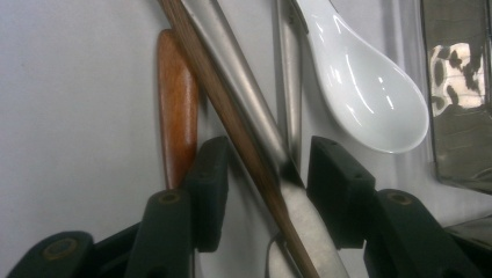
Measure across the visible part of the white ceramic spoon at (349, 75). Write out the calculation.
Actual span ≈ 6.7 cm
Endpoints: (308, 34), (417, 144)
Apparent span = √((417 − 308)² + (144 − 34)²) = 155 px
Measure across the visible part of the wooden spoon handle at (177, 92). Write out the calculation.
Actual span ≈ 4.9 cm
Endpoints: (176, 38), (181, 179)
Apparent span = √((181 − 176)² + (179 − 38)²) = 141 px
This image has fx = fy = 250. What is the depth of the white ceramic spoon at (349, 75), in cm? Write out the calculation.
Depth = focal length × actual span / apparent span = 250 × 6.7 / 155 = 10.8 cm
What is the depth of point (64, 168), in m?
0.10
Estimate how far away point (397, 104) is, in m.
0.12
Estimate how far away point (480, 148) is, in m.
0.12
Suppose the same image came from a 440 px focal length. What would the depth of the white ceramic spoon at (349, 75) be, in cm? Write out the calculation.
Depth = focal length × actual span / apparent span = 440 × 6.7 / 155 = 19.0 cm
